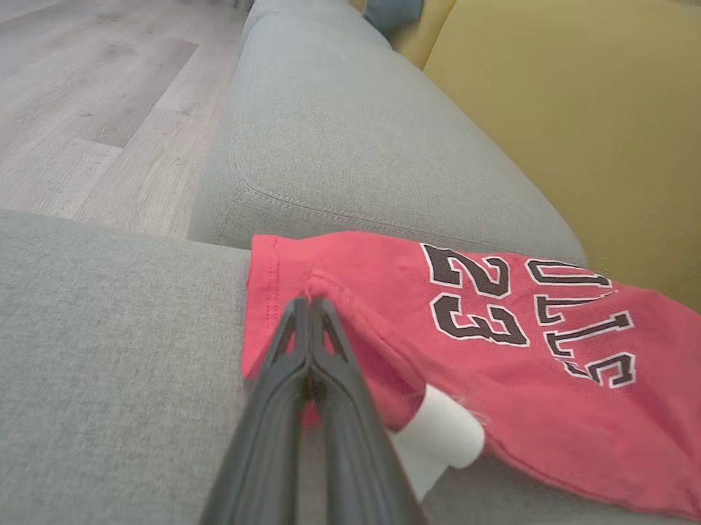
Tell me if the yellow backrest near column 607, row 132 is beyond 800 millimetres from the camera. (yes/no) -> no
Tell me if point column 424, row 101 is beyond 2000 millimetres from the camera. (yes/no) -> no
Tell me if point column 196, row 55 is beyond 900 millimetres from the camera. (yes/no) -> yes
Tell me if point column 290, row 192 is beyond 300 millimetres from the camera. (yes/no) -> yes
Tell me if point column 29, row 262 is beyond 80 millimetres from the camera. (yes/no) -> yes
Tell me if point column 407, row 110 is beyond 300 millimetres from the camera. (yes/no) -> yes
